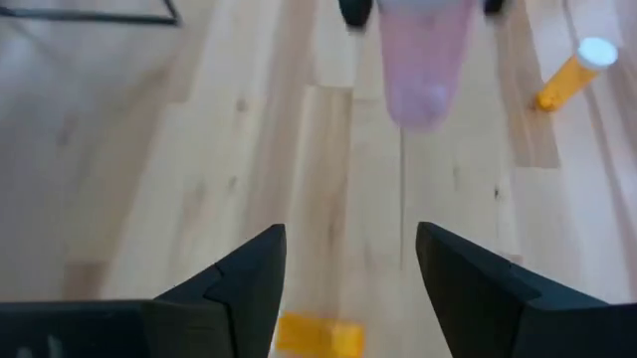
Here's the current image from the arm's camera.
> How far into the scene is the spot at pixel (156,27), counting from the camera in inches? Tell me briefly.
The camera is 13.3 inches from the spot at pixel (156,27).
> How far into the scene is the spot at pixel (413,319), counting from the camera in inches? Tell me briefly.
The camera is 8.8 inches from the spot at pixel (413,319).
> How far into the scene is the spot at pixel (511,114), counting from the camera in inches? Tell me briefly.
The camera is 11.3 inches from the spot at pixel (511,114).
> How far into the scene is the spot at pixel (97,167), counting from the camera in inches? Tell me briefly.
The camera is 10.9 inches from the spot at pixel (97,167).
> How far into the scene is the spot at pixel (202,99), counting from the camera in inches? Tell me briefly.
The camera is 11.9 inches from the spot at pixel (202,99).
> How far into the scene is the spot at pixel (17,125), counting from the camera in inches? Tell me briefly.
The camera is 11.6 inches from the spot at pixel (17,125).
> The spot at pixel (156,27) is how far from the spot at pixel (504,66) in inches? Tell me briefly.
Around 14.0 inches.
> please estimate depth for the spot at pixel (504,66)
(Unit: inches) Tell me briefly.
12.2 inches.
